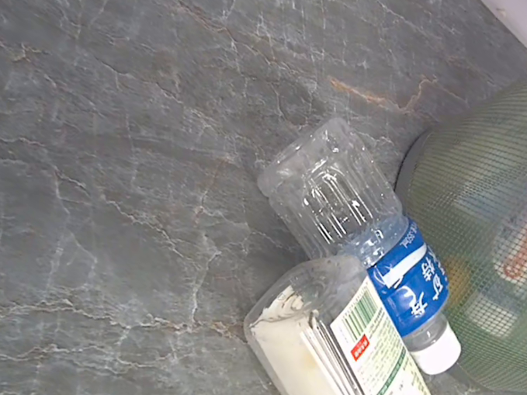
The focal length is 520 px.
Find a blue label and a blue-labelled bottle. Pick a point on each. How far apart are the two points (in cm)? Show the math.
Blue label: pixel (407, 276), depth: about 30.1 cm
Blue-labelled bottle: pixel (324, 185), depth: about 28.3 cm
Offset across the image: about 6.7 cm
Depth offset = 30.1 - 28.3 = 1.8 cm
Straight-line distance = sqrt(offset across the image^2 + depth offset^2) = sqrt(6.7^2 + 1.8^2) = 6.9 cm
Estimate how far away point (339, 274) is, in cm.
26.5
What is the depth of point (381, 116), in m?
0.402
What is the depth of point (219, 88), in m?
0.317
